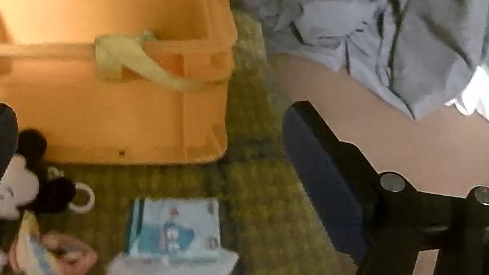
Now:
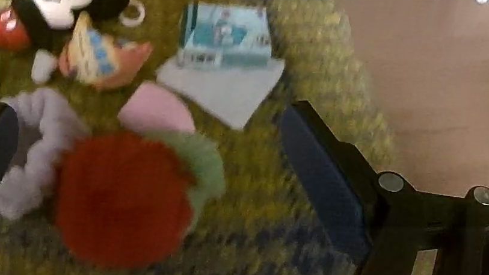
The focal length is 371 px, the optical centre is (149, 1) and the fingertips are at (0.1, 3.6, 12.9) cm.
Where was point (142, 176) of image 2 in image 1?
out of view
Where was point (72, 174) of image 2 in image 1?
out of view
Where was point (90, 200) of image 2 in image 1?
out of view
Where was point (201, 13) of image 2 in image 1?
[147, 214]
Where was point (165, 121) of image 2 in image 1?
out of view
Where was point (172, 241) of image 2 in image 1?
out of view
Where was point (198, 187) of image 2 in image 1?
out of view
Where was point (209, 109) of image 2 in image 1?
out of view
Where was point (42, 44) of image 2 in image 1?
out of view
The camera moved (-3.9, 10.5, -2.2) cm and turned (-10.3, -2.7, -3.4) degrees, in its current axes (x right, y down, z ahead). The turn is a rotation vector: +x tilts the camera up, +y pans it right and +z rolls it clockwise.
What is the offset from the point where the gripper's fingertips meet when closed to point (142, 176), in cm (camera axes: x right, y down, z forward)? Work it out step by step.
In image 1: out of view, so can't triangulate
Depth ≈ 16.5 cm
Right of the camera ≈ -0.3 cm
Down from the camera ≈ 8.5 cm
From the fingertips = (right, down, depth) - fingertips = (-0.3, 8.5, 16.5) - (0.1, 3.6, 12.9) = (-0.4, 4.9, 3.6) cm
Between the fingers? no
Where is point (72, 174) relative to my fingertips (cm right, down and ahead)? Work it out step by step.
In image 1: out of view, so can't triangulate
Depth ≈ 17.3 cm
Right of the camera ≈ -3.9 cm
Down from the camera ≈ 8.9 cm
From the fingertips = (right, down, depth) - fingertips = (-3.9, 8.9, 17.3) - (0.1, 3.6, 12.9) = (-4.0, 5.3, 4.4) cm
Between the fingers? no
